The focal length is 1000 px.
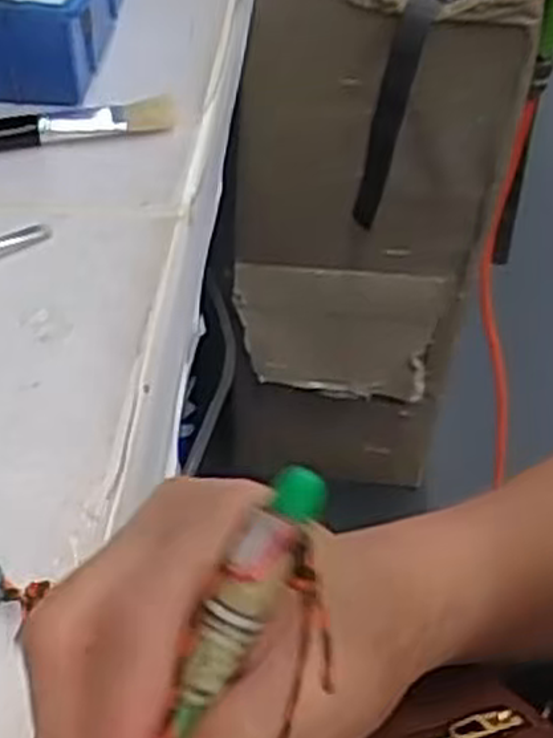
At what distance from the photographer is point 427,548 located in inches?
11.70

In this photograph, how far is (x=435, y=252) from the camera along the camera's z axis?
1.034m

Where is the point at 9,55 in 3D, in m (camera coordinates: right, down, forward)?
(-0.150, -0.175, 0.570)

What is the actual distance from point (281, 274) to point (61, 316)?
600 mm

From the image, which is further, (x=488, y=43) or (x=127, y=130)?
(x=488, y=43)

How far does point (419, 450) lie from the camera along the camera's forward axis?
1.394 meters

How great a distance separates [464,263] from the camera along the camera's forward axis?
3.418ft

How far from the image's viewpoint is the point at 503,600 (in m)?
0.305

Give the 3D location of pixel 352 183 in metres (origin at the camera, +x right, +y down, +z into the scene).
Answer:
(0.072, -0.177, 0.981)

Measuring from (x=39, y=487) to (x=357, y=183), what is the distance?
0.645m

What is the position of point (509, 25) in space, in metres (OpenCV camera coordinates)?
(0.190, -0.278, 0.845)

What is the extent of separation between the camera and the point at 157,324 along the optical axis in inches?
18.45

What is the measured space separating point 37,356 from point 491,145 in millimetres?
613

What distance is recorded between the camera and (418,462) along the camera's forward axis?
140.9cm

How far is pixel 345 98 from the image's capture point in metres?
0.908

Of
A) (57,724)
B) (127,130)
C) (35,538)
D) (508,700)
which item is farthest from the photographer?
(127,130)

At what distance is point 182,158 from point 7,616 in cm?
28.4

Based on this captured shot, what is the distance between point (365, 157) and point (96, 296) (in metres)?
0.536

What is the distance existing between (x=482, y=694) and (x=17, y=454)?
8.36 inches

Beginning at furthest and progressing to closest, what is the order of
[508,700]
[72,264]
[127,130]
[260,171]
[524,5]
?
[260,171] > [524,5] > [127,130] > [72,264] > [508,700]

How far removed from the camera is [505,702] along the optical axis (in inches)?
12.08

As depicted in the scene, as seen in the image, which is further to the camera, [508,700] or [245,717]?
[508,700]

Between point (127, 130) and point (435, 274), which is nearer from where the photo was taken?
point (127, 130)
